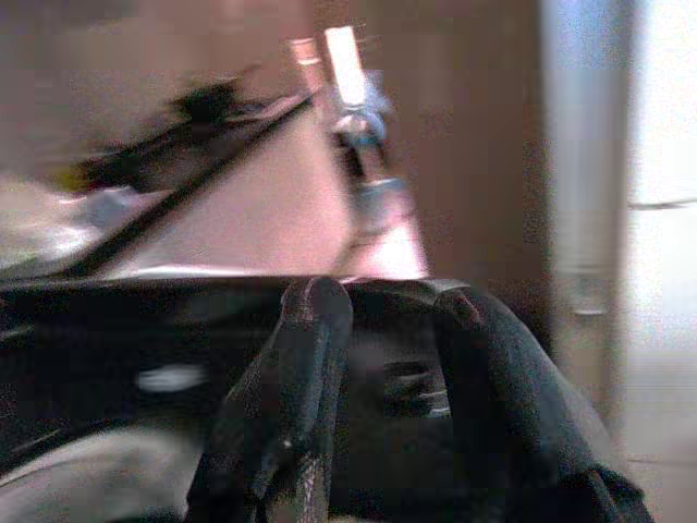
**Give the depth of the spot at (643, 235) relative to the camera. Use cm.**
27.0

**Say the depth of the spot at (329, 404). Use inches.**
2.5

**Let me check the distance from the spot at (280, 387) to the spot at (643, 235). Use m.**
0.281

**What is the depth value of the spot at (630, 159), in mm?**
255

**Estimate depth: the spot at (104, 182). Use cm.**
90.2

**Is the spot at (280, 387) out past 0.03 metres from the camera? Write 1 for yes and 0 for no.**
1

